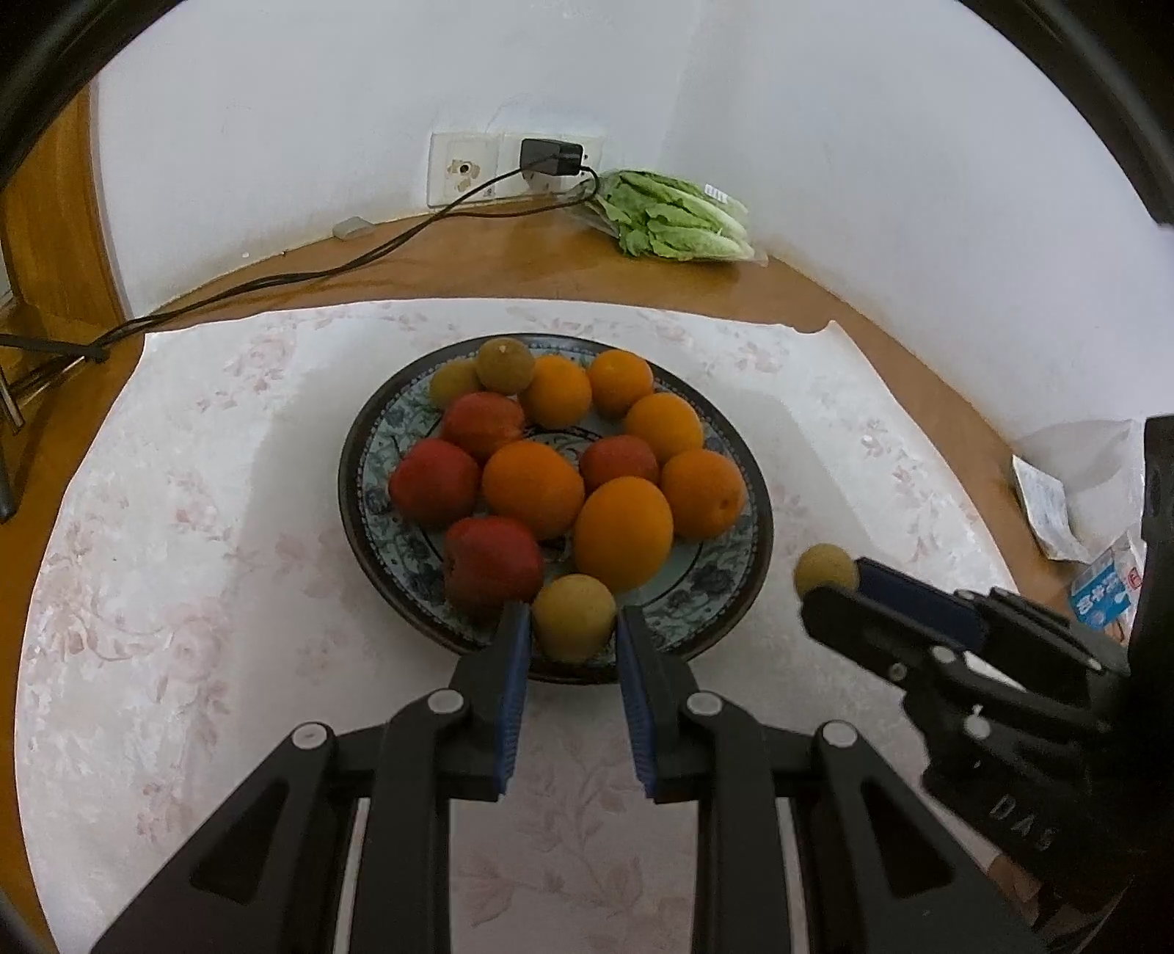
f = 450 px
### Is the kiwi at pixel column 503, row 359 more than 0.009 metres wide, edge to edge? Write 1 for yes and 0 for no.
1

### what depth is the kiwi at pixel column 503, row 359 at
approx. 16.9 centimetres

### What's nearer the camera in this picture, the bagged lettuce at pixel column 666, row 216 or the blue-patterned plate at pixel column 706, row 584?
the blue-patterned plate

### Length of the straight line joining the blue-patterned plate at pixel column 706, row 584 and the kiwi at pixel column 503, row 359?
approx. 11.6 centimetres

